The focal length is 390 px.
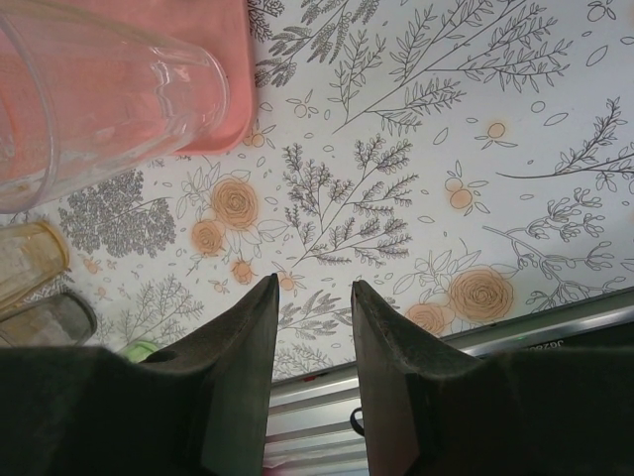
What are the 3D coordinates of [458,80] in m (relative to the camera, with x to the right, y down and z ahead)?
(0.076, -0.085, 0.212)

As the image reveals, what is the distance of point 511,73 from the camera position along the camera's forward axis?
202 mm

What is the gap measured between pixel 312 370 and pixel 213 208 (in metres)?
0.152

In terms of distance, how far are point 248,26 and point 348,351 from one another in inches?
9.25

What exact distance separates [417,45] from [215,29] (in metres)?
0.125

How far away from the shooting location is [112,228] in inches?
13.31

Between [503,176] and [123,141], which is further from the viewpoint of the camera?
[503,176]

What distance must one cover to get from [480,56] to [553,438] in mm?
217

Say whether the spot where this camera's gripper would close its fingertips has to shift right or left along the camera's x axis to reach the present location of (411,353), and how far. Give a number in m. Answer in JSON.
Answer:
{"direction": "right", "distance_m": 0.020}

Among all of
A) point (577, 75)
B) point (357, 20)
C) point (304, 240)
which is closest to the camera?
point (577, 75)

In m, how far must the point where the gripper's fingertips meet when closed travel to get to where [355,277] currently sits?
0.130

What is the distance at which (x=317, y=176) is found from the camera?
0.258 metres

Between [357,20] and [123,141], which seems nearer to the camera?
[123,141]

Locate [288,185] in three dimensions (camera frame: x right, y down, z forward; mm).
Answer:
(-21, -35, 268)

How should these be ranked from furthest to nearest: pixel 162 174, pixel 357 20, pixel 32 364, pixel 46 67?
pixel 162 174
pixel 357 20
pixel 46 67
pixel 32 364

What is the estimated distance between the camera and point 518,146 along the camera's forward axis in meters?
0.213

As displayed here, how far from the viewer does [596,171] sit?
0.673 ft

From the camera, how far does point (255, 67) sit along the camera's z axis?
24.6 centimetres

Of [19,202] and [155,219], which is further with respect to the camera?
[155,219]

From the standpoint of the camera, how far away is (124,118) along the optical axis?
16.3 cm

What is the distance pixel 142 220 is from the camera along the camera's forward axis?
323 millimetres

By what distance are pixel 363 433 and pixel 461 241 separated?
0.190 m

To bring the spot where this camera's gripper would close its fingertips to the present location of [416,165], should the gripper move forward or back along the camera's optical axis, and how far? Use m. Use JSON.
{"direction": "forward", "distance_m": 0.086}

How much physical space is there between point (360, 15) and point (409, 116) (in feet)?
0.204

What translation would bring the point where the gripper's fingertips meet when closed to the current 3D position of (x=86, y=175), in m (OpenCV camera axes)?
(-0.093, -0.044, 0.008)

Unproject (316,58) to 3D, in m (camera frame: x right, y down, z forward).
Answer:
(-0.001, -0.107, 0.232)

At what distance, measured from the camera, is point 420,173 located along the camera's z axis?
9.28 inches
